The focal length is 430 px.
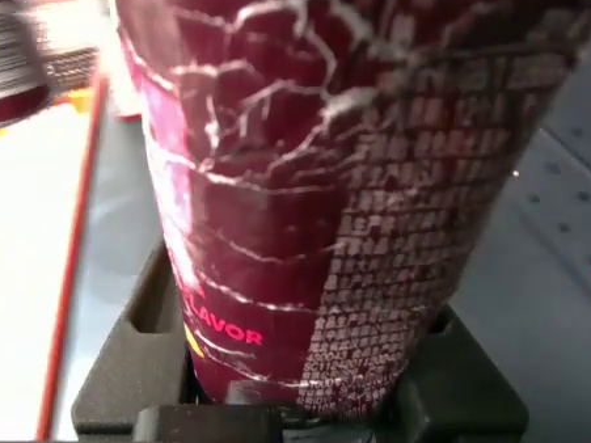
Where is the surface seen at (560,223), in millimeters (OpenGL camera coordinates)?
(152, -1, -268)

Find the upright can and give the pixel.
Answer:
(325, 178)

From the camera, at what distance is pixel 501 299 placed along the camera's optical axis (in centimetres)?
26.2

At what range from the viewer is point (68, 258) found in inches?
10.57

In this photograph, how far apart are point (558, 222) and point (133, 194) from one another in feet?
0.907

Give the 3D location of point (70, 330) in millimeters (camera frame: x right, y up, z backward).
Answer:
(-129, -63, -234)

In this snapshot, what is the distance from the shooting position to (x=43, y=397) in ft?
0.688

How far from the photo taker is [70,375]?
0.712 feet

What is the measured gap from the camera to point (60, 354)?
225 mm

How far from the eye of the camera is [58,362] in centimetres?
22.1

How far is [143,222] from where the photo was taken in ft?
0.956

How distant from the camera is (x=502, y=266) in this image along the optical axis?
0.275 metres
